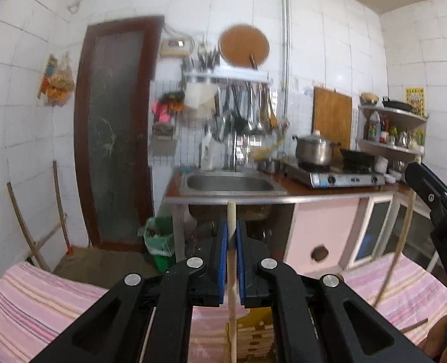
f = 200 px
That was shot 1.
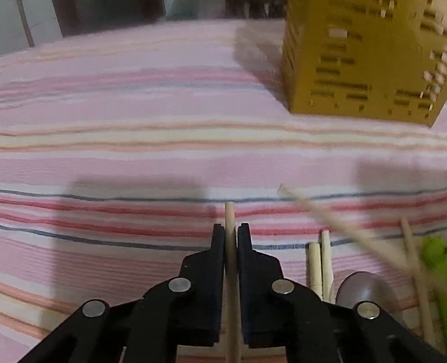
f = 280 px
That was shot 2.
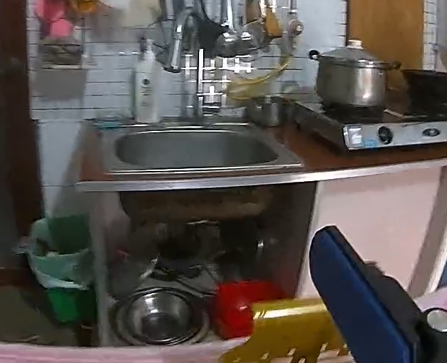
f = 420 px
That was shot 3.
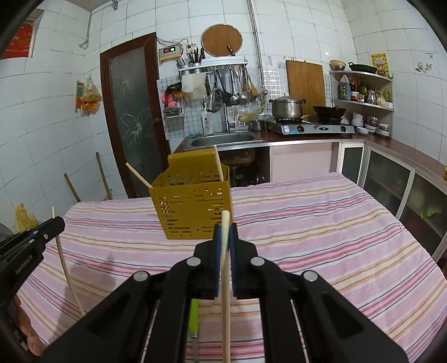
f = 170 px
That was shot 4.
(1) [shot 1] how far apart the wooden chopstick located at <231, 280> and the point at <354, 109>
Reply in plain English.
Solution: Between the wooden chopstick located at <231, 280> and the point at <354, 109>, the distance is 1.92 m.
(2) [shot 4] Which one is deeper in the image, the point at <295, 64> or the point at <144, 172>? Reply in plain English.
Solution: Of the point at <144, 172> and the point at <295, 64>, the one farther from the camera is the point at <144, 172>.
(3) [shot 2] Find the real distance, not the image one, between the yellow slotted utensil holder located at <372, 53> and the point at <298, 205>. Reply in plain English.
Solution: A straight line from the yellow slotted utensil holder located at <372, 53> to the point at <298, 205> would be 0.12 m long.
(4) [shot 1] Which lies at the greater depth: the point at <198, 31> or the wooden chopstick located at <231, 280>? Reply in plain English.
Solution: Of the point at <198, 31> and the wooden chopstick located at <231, 280>, the more remote from the camera is the point at <198, 31>.
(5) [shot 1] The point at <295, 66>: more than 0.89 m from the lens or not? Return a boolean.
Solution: True
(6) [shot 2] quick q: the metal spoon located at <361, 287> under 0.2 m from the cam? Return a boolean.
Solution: True
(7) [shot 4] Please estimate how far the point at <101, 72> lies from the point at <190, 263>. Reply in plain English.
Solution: A string stretched from the point at <101, 72> to the point at <190, 263> would measure 2.03 m.
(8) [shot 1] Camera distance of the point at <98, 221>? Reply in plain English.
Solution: The point at <98, 221> lies at roughly 1.40 m from the camera.
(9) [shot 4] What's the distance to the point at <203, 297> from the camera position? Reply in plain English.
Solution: From the look of it, the point at <203, 297> is 0.06 m from the camera.
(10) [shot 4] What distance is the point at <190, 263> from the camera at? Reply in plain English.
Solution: Along the camera's viewing axis, the point at <190, 263> is 0.07 m out.
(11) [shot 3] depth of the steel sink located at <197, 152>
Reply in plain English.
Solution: The range from the camera to the steel sink located at <197, 152> is 1.19 m.
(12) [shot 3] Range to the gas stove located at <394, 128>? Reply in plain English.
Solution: The gas stove located at <394, 128> appears at a camera distance of 1.19 m.
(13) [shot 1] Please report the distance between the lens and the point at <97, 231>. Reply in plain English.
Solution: Along the camera's viewing axis, the point at <97, 231> is 1.42 m out.
